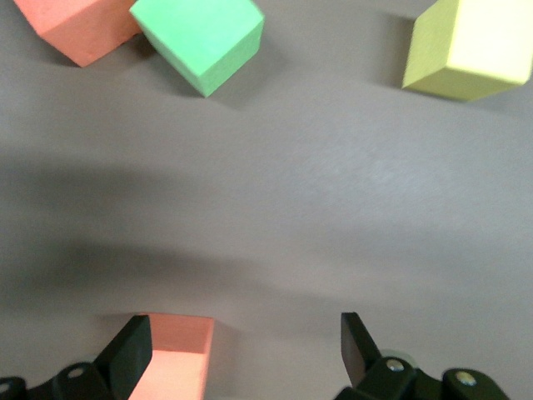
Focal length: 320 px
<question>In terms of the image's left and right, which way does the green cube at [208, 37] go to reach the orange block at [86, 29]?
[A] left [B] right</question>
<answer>A</answer>
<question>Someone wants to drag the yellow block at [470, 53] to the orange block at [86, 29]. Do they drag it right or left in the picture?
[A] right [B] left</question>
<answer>B</answer>
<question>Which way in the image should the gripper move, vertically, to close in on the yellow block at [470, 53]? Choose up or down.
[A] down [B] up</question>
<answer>B</answer>
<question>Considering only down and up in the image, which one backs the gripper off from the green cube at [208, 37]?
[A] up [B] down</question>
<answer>B</answer>
